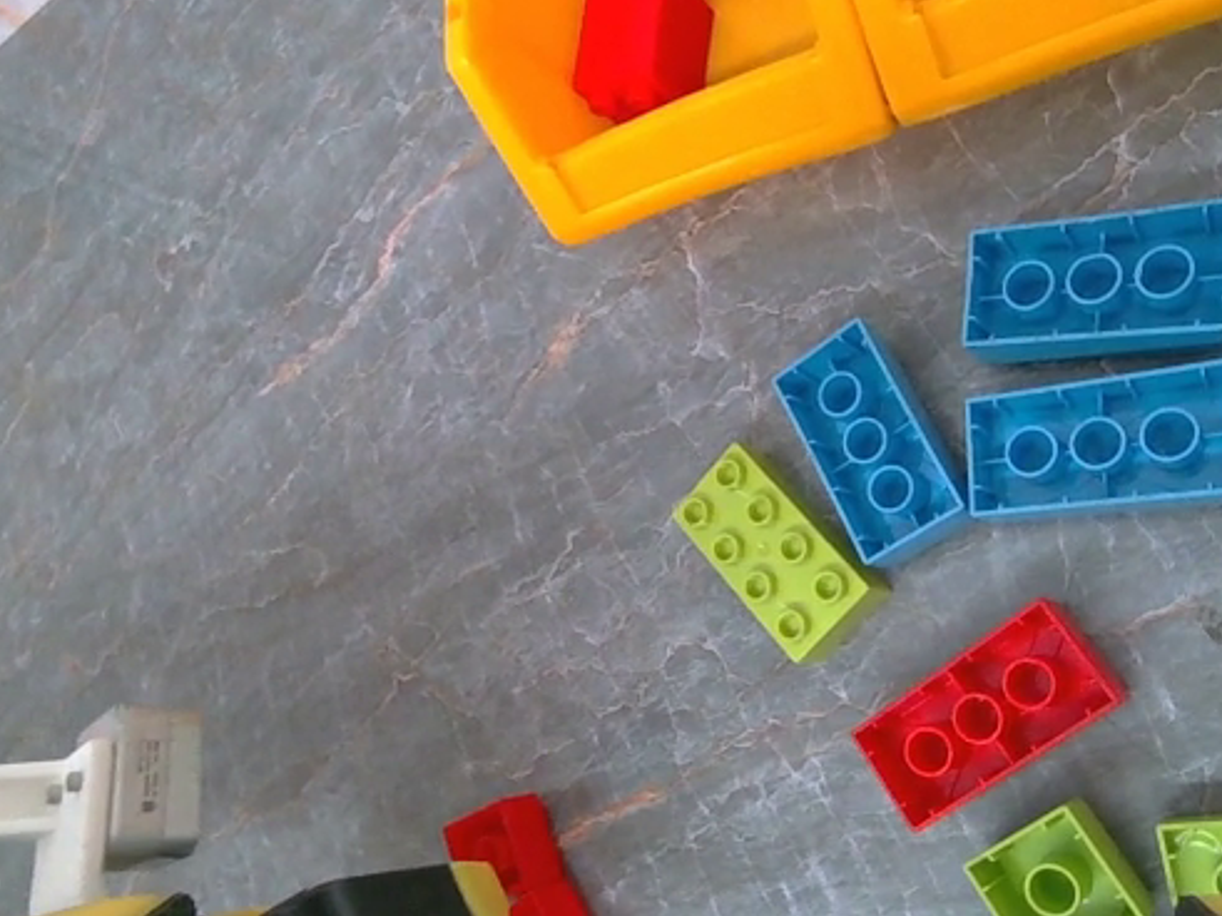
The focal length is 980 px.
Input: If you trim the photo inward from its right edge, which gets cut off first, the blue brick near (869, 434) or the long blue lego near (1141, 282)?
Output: the long blue lego
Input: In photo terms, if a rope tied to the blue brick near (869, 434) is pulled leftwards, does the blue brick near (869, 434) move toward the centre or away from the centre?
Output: toward the centre
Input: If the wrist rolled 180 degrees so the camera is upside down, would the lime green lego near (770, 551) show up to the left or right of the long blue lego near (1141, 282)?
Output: right
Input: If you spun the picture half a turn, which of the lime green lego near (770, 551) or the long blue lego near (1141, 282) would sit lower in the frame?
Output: the long blue lego
